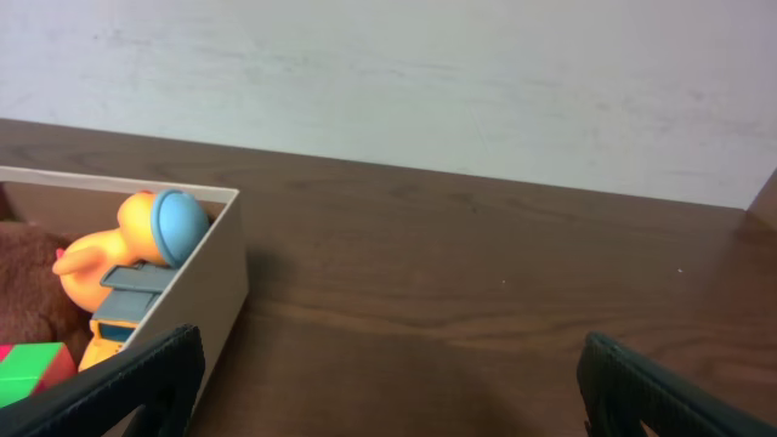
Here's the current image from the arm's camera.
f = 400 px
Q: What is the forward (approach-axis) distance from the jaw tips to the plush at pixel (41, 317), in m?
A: 0.112 metres
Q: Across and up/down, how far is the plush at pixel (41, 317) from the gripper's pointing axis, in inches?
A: 8.0 inches to the left, 3.1 inches down
